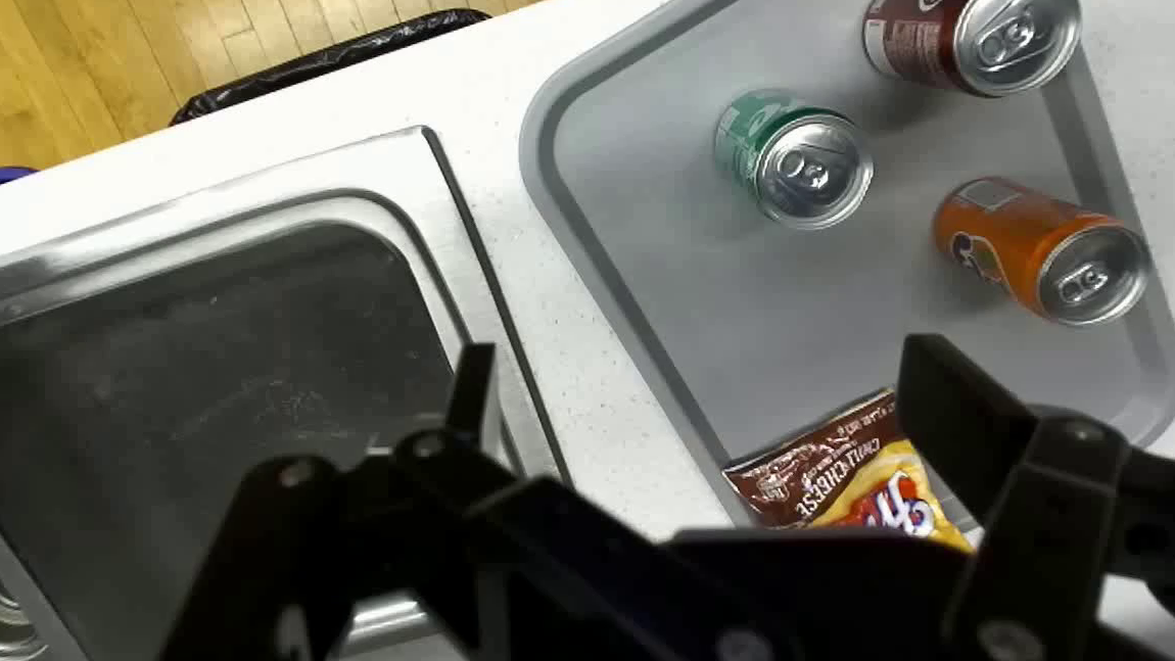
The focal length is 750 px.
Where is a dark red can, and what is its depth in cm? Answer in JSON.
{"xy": [972, 29], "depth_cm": 32.3}
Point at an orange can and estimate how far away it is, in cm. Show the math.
Pixel: (1053, 250)
Opposite edges: (1021, 304), (1058, 201)
Size in pixels = sqrt((1058 - 1021)**2 + (304 - 201)**2) = 109 px
Real size ~ 5.7 cm
Distance = focal length * real size / size in pixels = 750 * 5.7 / 109 = 39.2 cm
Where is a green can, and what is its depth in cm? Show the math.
Pixel: (790, 146)
Opposite edges: (769, 216), (812, 107)
Size in pixels = sqrt((812 - 769)**2 + (216 - 107)**2) = 117 px
Real size ~ 5.2 cm
Distance = focal length * real size / size in pixels = 750 * 5.2 / 117 = 33.3 cm
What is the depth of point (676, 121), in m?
0.44
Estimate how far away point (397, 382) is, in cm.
64.1
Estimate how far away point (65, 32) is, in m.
1.23
